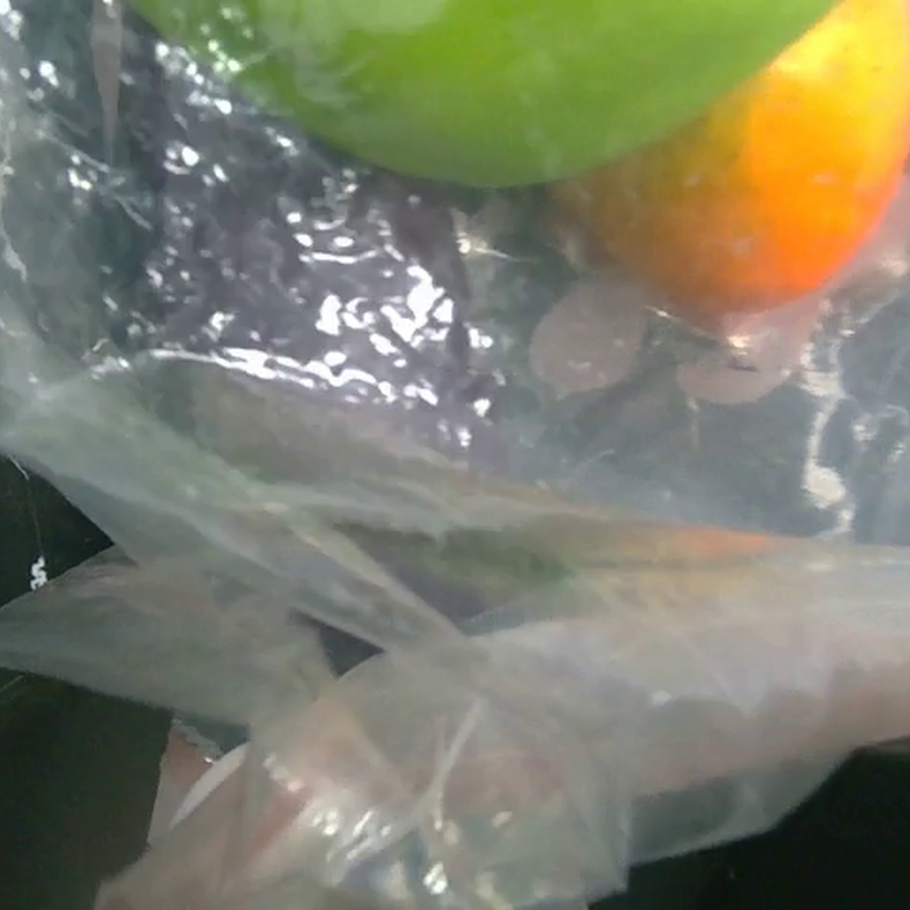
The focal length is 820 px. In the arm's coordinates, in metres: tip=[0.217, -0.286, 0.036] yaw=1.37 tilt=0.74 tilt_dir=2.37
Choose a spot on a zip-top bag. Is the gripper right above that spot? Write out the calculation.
Zip-top bag: pixel (435, 626)
Spot straight below the gripper: (310, 524)
Gap right in the image ≈ 0.024 m
Gap up in the image ≈ -0.025 m
Image right, in the arm's axes = (cos(yaw), sin(yaw)) = (cos(1.37), sin(1.37)) = (0.199, 0.980)
Image up, in the arm's axes = (-sin(yaw), cos(yaw)) = (-0.980, 0.199)
Move = gap right × image right + gap up × image up = 0.024 × (0.199, 0.980) + (-0.025) × (-0.980, 0.199) = (0.029, 0.019) m
New position = tip + move = (0.217, -0.286) + (0.029, 0.019) = (0.246, -0.267) m
Distance to move = √(0.029² + 0.019²) = 0.035 m
Lined up (within 0.02 m)? 0.035 ≥ 0.02, so no
